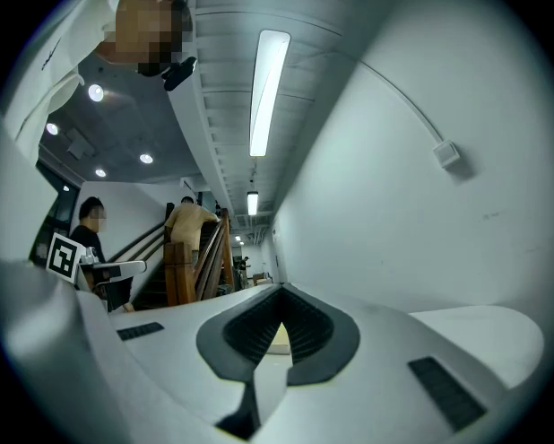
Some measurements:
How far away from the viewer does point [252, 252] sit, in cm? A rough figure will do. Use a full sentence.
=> The camera sees point [252, 252] at a depth of 579 cm.
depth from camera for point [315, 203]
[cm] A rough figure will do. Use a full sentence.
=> The camera sees point [315, 203] at a depth of 146 cm.
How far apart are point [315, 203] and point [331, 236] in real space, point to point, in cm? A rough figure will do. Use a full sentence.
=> Point [315, 203] and point [331, 236] are 44 cm apart.
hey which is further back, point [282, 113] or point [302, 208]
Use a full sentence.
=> Between point [282, 113] and point [302, 208], the more distant from the lens is point [302, 208].
